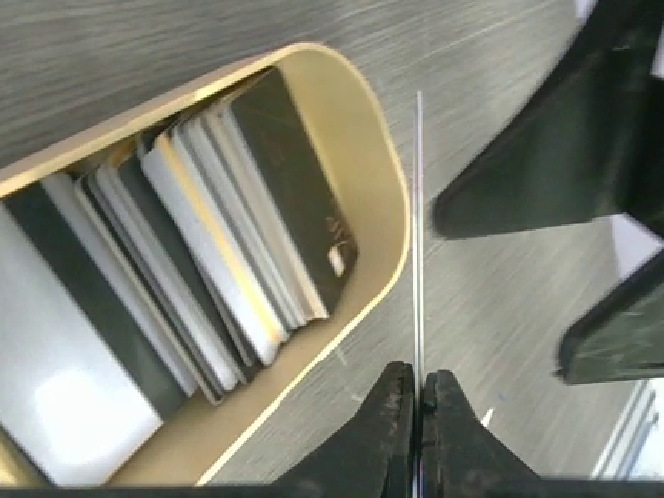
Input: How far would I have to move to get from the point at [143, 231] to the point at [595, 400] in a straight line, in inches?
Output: 18.6 inches
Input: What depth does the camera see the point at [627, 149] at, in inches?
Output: 8.6 inches
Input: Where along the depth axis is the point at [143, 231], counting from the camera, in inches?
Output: 8.4 inches
